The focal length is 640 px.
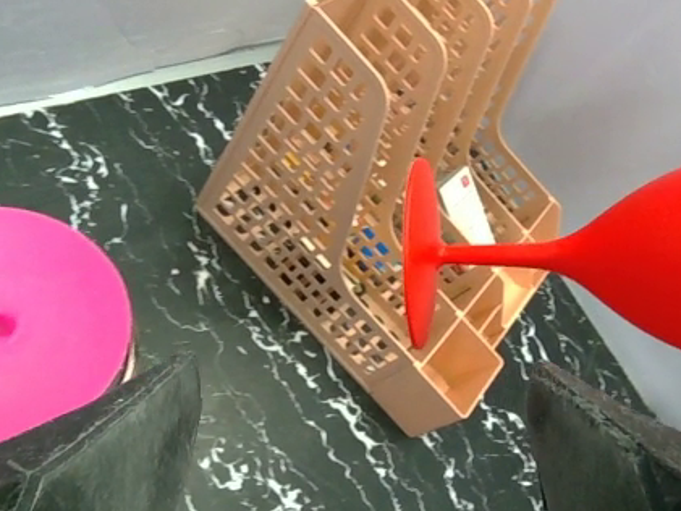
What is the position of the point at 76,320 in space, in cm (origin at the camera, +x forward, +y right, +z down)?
(20.1, -8.3, 2.1)

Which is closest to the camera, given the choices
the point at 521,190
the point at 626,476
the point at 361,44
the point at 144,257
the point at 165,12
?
the point at 626,476

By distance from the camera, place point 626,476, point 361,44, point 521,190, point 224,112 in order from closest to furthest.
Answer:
point 626,476
point 361,44
point 224,112
point 521,190

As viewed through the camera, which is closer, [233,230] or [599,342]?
[233,230]

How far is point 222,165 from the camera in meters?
0.574

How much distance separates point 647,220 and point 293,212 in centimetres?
37.2

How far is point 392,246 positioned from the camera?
0.624 meters

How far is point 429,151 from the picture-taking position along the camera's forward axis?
633 millimetres

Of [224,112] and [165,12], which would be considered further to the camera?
[224,112]

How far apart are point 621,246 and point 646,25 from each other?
630 mm

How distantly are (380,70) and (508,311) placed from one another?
0.335 m

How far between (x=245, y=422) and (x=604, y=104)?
583mm

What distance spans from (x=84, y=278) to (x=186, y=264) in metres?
0.402

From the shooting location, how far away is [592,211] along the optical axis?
84.5cm

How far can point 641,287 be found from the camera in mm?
212

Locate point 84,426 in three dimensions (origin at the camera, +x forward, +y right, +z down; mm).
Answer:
(98, -39, 26)

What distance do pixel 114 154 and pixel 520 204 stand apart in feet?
1.558

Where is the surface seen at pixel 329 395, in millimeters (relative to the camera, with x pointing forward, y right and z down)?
(611, -11, 136)

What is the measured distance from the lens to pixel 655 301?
0.211 meters

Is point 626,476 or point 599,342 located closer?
point 626,476

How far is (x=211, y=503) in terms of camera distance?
0.517m

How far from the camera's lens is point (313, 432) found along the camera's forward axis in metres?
0.587

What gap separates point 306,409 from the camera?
59.3 cm
